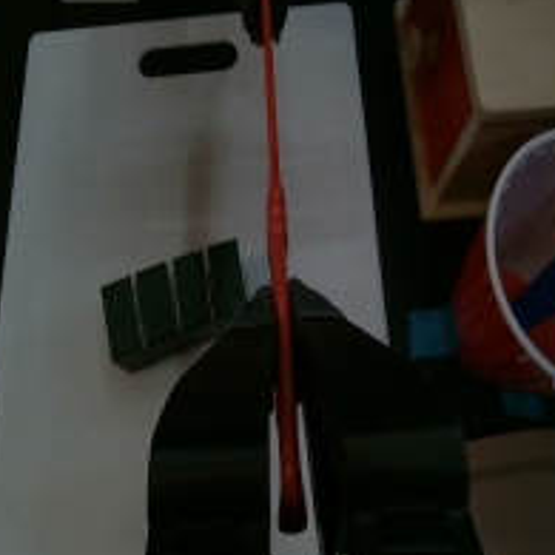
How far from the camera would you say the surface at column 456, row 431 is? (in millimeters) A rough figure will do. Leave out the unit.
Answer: 74
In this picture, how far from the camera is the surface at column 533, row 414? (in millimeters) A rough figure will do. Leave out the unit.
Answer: 288
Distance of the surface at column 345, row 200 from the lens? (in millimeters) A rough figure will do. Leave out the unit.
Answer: 325
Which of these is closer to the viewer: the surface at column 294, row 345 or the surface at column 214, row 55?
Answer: surface at column 294, row 345
